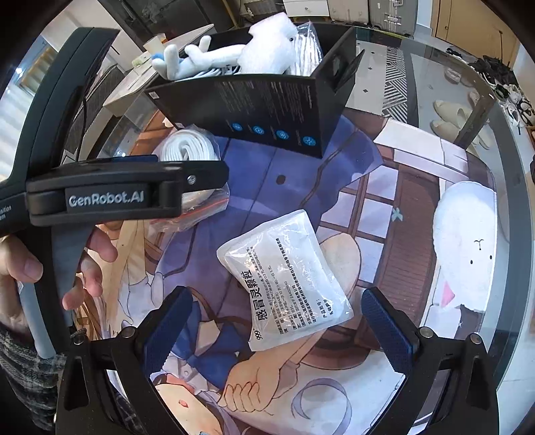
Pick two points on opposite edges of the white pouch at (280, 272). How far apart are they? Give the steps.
Real size ≈ 8.0 cm
Opposite edges: (262, 223), (304, 336)
Apparent size = √((304 − 262)² + (336 − 223)²) = 121 px
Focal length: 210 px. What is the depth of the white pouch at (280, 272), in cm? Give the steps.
Depth = focal length × real size ÷ apparent size = 210 × 8.0 ÷ 121 = 13.9 cm
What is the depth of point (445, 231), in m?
0.12
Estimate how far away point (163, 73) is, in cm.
12.0
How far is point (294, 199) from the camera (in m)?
0.15
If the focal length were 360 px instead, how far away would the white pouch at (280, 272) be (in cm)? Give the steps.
Depth = focal length × real size ÷ apparent size = 360 × 8.0 ÷ 121 = 23.8 cm
